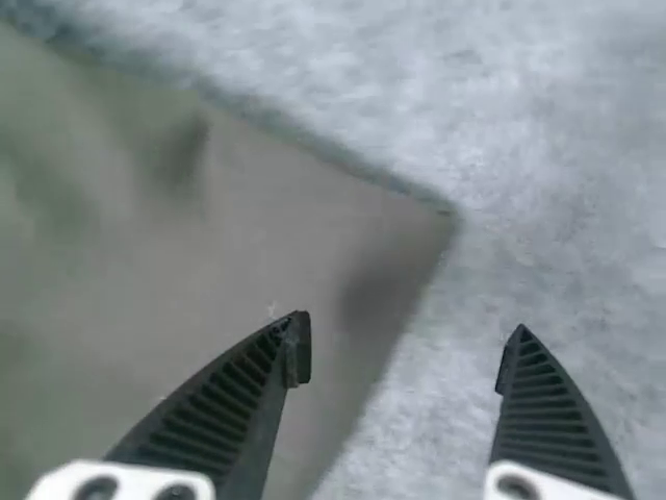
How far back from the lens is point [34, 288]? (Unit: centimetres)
It's roughly 16.4 centimetres from the lens.

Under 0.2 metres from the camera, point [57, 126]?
yes

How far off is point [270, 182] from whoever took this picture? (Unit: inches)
Somewhere near 6.2 inches.

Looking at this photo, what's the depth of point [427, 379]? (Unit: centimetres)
The camera is 17.3 centimetres from point [427, 379].

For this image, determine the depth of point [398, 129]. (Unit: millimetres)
The depth is 154 millimetres.

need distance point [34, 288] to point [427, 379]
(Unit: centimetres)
Straight line: 14.3 centimetres.

